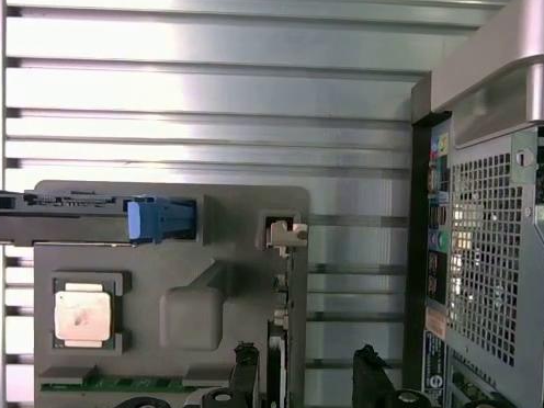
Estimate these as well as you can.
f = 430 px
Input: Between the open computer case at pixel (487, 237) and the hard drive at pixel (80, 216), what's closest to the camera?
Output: hard drive
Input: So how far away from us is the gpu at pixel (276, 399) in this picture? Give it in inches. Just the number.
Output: 10.6
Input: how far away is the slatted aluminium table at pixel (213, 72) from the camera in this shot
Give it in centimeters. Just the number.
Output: 35.6
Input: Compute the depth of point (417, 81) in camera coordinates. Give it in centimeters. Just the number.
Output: 35.3
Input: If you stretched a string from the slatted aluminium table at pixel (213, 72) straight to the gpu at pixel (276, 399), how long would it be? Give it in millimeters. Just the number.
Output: 251
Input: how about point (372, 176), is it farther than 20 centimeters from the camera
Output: Yes
